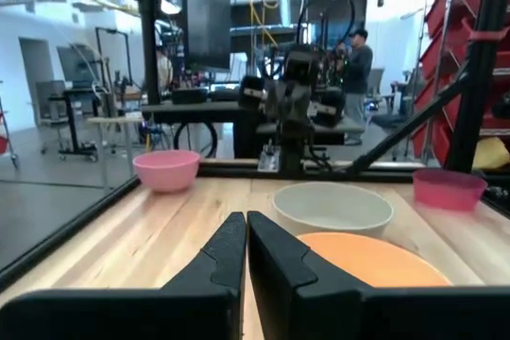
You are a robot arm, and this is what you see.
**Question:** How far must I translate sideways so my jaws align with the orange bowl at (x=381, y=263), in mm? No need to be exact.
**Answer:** 169mm to the right

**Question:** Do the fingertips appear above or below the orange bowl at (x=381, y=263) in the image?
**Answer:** above

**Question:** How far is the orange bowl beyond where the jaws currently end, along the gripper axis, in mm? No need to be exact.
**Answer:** 187mm

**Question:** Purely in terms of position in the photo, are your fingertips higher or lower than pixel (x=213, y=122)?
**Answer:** lower

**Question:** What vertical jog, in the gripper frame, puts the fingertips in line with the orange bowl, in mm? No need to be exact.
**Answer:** 155mm down

